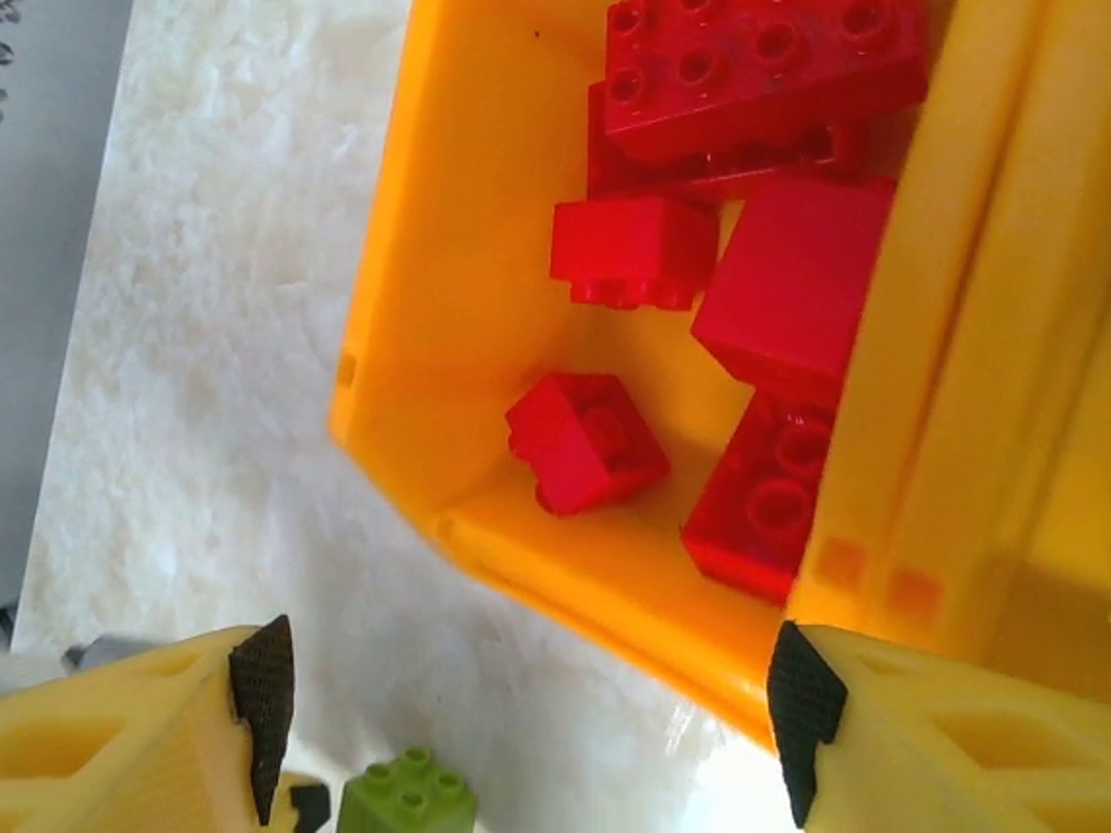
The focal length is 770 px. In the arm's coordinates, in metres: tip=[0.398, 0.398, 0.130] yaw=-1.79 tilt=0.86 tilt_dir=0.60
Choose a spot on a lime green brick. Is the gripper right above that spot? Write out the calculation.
Lime green brick: pixel (409, 795)
Spot straight below the gripper: (783, 574)
Gap right in the picture ≈ -0.126 m
Gap up in the picture ≈ -0.082 m
Picture right, in the arm's axes = (cos(yaw), sin(yaw)) = (cos(-1.79), sin(-1.79)) = (-0.217, -0.976)
Picture up, in the arm's axes = (-sin(yaw), cos(yaw)) = (0.976, -0.217)
Move = gap right × picture right + gap up × picture up = -0.126 × (-0.217, -0.976) + (-0.082) × (0.976, -0.217) = (-0.053, 0.141) m
New position = tip + move = (0.398, 0.398) + (-0.053, 0.141) = (0.345, 0.539) m
Length of the move = √((-0.053)² + 0.141²) = 0.151 m
Lined up (within 0.02 m)? 0.151 ≥ 0.02, so no
